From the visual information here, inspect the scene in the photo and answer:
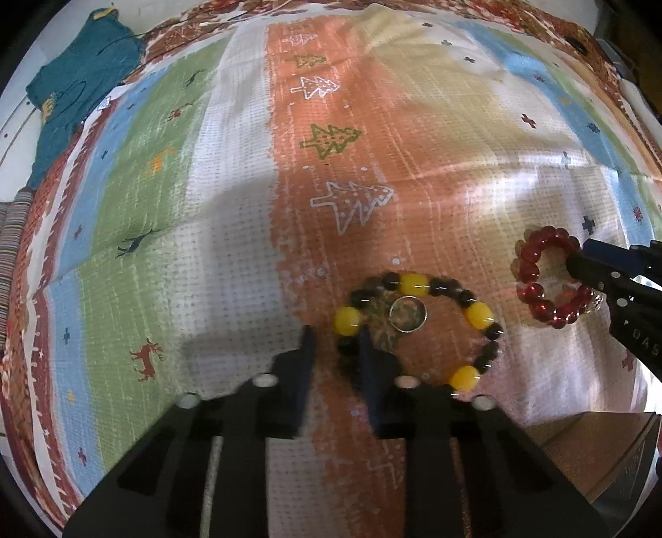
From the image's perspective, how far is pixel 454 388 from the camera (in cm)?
10.6

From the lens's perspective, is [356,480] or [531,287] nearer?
[356,480]

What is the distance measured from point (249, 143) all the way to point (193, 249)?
3.58 inches

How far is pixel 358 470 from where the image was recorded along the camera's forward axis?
0.09 metres

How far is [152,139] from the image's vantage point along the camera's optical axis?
0.581 feet

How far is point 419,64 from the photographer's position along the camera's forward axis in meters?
0.18

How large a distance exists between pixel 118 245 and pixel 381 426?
19.6 cm

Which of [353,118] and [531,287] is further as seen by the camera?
[353,118]

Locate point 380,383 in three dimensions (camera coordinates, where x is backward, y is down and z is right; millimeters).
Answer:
(-79, 37, 15)

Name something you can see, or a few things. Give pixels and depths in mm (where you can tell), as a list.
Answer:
- brown box [595,451]
- colourful striped cloth [231,198]: 139 mm
- silver ring [408,315]
- red bracelet [545,277]
- teal garment [78,90]

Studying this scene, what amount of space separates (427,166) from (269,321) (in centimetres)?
12.5

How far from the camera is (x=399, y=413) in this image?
0.224 feet

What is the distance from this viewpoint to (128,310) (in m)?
0.12

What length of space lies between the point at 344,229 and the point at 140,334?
0.14 m

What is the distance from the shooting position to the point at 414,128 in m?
0.15

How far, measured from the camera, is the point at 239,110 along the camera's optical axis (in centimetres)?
17.3

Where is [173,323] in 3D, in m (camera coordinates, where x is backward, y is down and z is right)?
(-0.116, 0.027, -0.087)

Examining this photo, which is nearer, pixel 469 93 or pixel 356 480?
pixel 356 480
